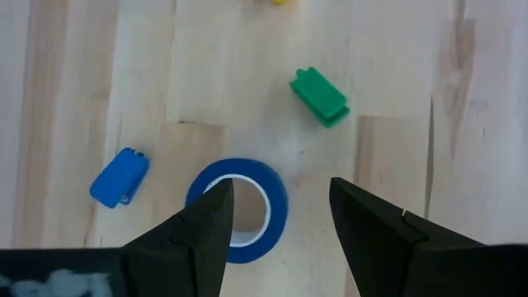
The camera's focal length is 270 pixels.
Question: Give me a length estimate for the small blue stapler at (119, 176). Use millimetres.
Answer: 40 mm

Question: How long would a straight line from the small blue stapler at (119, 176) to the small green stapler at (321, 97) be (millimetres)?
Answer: 140 mm

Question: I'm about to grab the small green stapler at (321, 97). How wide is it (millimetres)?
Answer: 19 mm

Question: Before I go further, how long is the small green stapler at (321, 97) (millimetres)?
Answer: 42 mm

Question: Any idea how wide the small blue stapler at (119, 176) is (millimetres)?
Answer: 25 mm

